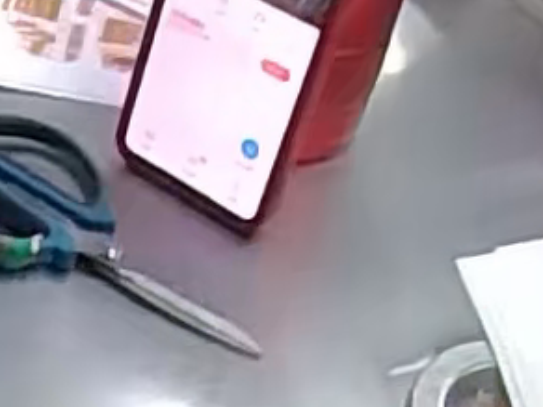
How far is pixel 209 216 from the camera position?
524mm

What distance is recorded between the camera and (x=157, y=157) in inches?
20.84

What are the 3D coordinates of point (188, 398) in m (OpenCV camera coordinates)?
(-0.030, 0.070, 0.440)

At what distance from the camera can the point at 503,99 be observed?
0.804 meters

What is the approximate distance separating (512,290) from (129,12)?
0.272 m

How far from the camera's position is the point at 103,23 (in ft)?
2.082

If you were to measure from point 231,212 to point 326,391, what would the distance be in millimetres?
97

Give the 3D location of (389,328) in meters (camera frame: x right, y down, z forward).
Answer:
(0.046, 0.048, 0.483)

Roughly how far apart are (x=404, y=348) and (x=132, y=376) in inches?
4.19

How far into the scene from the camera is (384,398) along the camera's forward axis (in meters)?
0.460

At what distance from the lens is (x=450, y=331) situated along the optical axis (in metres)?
0.475

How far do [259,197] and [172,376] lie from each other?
98mm

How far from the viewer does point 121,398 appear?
0.433 meters

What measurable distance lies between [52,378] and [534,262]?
0.642 ft

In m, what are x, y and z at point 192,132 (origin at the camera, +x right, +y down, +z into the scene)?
(-0.034, -0.030, 0.516)

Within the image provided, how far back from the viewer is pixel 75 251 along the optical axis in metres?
0.480

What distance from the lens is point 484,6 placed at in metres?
0.836
